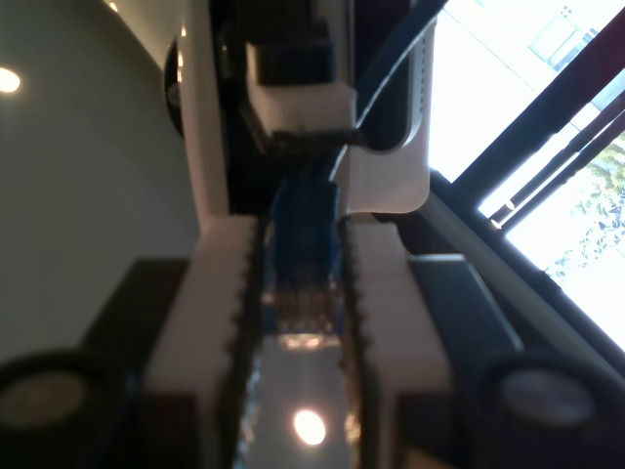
Operator: Depth-wise, which is further back, point <474, 197> or point <446, 397>?
(A) point <474, 197> (B) point <446, 397>
Robot: (A)
Operator: Depth-wise, which is further back, point <54, 268> or point <558, 20>?
(A) point <54, 268> (B) point <558, 20>
Robot: (B)
Operator: Depth-wise, which is further back, point <620, 106> or point <229, 381>?
(A) point <620, 106> (B) point <229, 381>
Robot: (A)
Operator: Tell me the distance from the viewpoint to point <478, 202>.
(A) 2.66 m (B) 0.70 m (C) 1.37 m
Robot: (A)
Operator: Point <620, 106> from point <478, 202>, distance?
(A) 0.17 m (B) 0.67 m (C) 0.34 m (D) 0.09 m
Robot: (B)
Operator: Find the distance between point <54, 268> and point <229, 381>.
(A) 2.05 m (B) 3.36 m (C) 5.51 m
Robot: (A)
Operator: Find the distance between point <558, 20> and point <446, 397>.
(A) 1.72 m (B) 2.68 m (C) 4.19 m (D) 1.10 m
Robot: (B)
